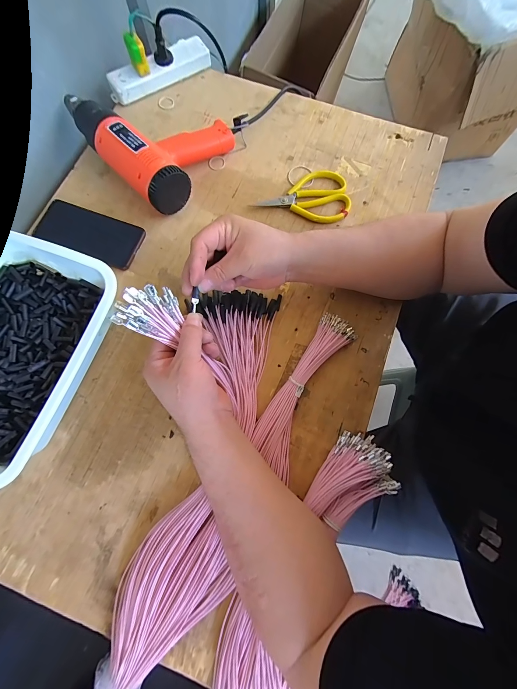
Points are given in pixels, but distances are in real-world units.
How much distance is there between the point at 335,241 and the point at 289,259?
0.215 feet

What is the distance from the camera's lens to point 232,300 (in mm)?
391

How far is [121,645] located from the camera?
0.296 m

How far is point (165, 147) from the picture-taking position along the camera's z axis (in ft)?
1.421

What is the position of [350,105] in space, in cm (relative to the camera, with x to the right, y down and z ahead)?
(52.1, -135.4, 158.1)

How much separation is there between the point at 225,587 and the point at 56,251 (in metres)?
0.470

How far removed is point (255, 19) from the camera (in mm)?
980

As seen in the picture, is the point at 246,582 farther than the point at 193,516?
No

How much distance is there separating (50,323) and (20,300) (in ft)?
0.185

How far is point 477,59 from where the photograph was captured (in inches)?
36.57

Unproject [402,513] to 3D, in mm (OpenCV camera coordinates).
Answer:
(220, 257, 425)

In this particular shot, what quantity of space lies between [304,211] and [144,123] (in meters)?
0.336

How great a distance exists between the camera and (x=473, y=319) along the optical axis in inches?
19.13

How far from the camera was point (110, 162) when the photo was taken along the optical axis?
437 mm

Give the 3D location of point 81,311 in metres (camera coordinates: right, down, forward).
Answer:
(-0.255, -0.047, 0.401)

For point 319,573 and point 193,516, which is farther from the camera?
point 193,516

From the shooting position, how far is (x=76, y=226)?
0.445 metres

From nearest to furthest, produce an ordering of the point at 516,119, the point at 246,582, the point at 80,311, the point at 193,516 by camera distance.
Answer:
the point at 246,582
the point at 193,516
the point at 80,311
the point at 516,119

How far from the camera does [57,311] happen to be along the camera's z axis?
1.313 ft

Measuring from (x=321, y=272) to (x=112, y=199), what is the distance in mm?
375

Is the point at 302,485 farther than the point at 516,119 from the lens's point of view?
No

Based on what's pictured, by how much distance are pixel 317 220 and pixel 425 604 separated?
1.173 metres

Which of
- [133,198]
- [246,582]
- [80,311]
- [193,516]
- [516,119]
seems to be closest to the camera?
[246,582]
